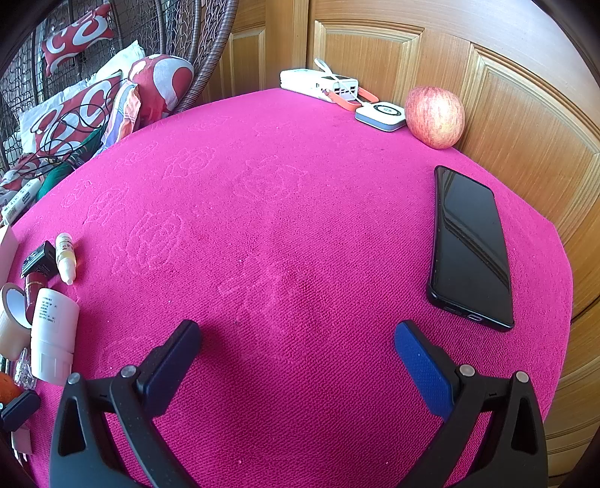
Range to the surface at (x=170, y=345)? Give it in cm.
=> 8.0 centimeters.
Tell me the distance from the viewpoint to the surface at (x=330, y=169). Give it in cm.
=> Estimated at 19.5 centimeters.
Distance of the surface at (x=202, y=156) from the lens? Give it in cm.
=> Depth: 21.3 centimeters.
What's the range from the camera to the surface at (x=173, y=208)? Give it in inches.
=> Its depth is about 6.6 inches.
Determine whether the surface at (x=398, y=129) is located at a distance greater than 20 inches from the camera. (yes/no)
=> no
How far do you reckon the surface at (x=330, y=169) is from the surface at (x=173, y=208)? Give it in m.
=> About 0.140 meters apart.
